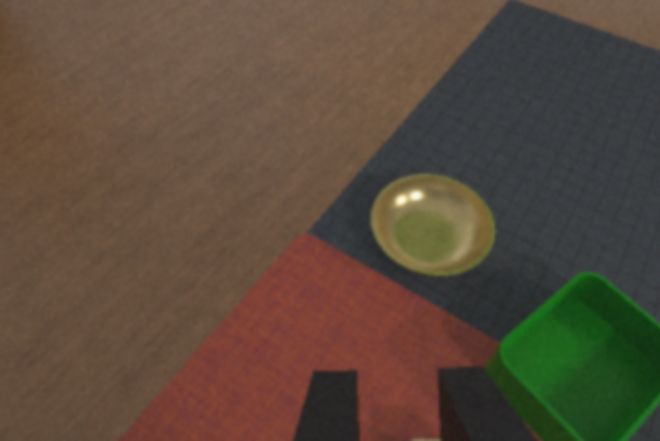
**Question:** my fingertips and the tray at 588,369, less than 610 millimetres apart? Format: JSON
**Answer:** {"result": true}

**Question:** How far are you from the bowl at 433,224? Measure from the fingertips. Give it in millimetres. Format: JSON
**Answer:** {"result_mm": 280}

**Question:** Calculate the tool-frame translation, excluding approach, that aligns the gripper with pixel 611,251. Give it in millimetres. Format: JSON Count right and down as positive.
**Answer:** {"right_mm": 186, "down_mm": -13}

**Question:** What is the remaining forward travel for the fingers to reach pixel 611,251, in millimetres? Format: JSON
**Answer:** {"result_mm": 273}

